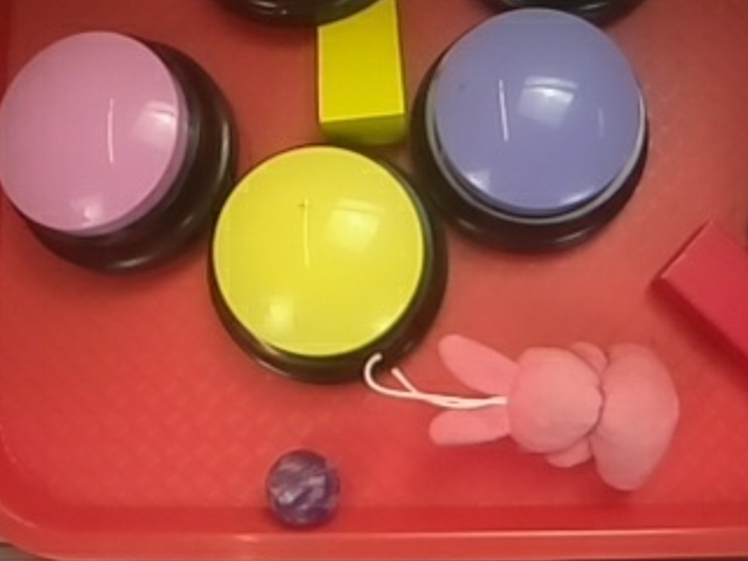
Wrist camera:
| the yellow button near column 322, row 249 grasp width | 0.078 m. |
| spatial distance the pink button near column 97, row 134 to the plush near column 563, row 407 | 0.176 m. |
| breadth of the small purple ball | 0.025 m. |
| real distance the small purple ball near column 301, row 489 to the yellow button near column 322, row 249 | 0.081 m. |
